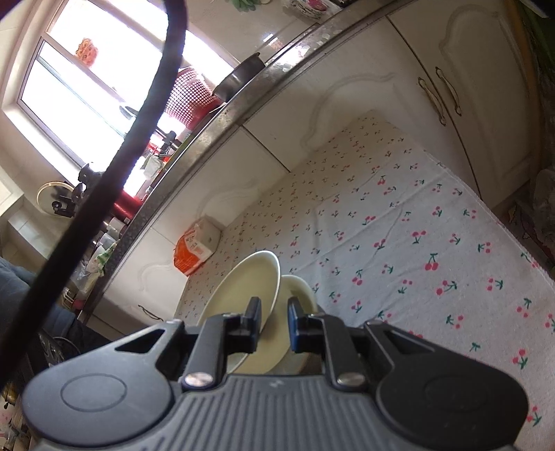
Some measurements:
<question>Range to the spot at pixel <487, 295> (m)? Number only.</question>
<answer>0.116</answer>
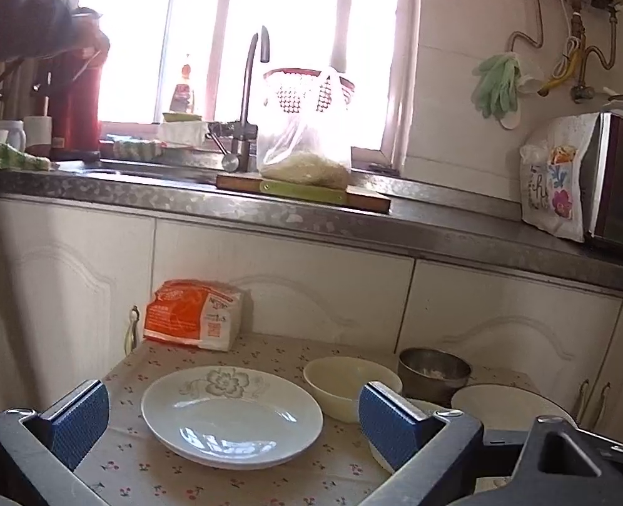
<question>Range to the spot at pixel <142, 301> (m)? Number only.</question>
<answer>0.654</answer>
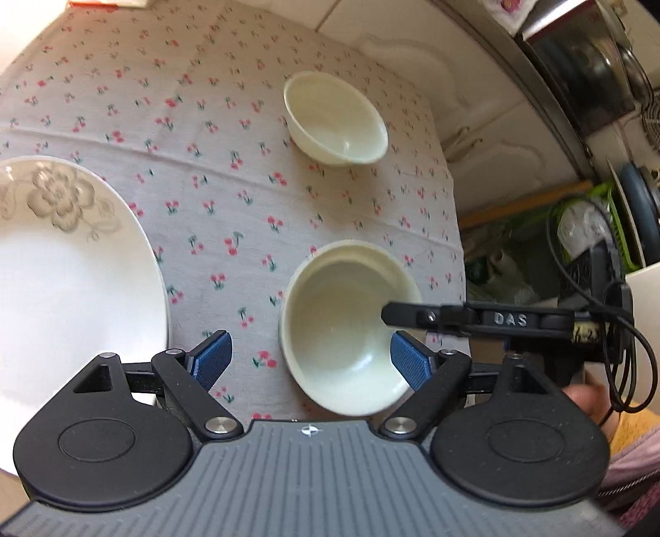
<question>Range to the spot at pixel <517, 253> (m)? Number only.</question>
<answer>0.830</answer>
